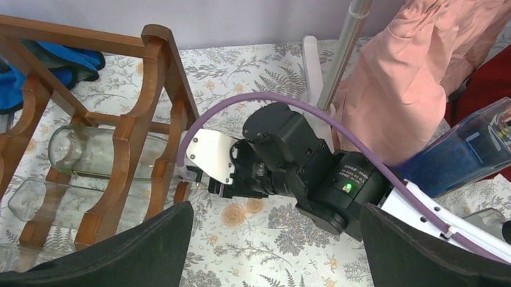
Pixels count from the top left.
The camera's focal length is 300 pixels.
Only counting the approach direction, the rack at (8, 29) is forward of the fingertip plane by 24.8 centimeters.
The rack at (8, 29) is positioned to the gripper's left.
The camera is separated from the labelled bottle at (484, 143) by 30.8 centimeters.
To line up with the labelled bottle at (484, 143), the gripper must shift right.
